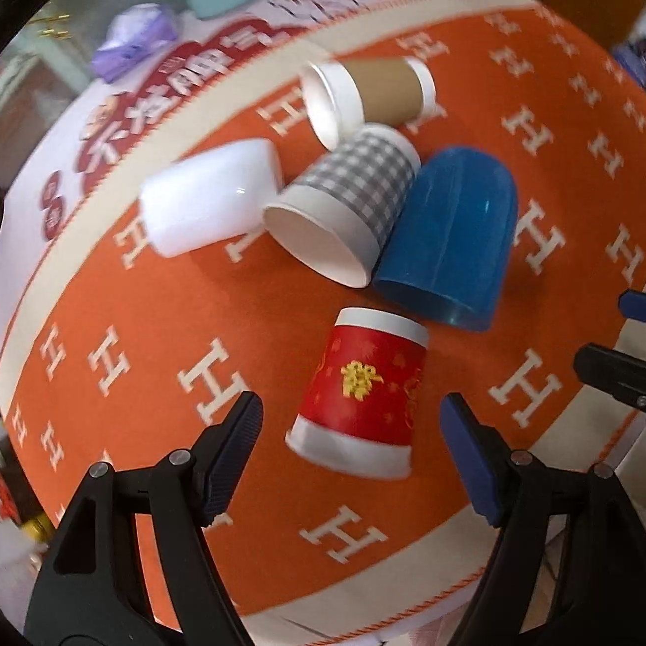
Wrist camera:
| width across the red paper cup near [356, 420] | 5.7 centimeters |
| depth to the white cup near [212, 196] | 17.5 centimeters |
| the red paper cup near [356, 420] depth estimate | 14.3 centimeters |
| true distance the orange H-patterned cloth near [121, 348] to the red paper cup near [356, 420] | 22.5 centimeters |
